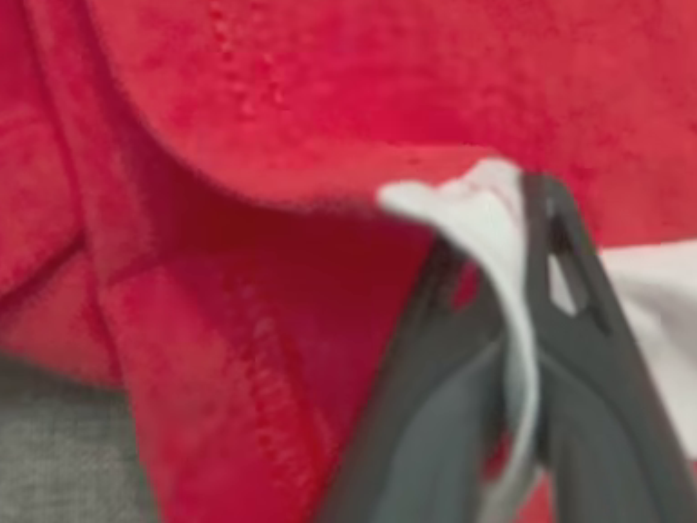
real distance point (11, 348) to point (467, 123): 5.9 centimetres
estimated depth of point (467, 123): 11.0 centimetres
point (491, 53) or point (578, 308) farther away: point (491, 53)
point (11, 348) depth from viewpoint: 10.9 centimetres
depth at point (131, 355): 10.5 centimetres
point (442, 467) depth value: 6.7 centimetres
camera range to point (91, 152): 10.3 centimetres
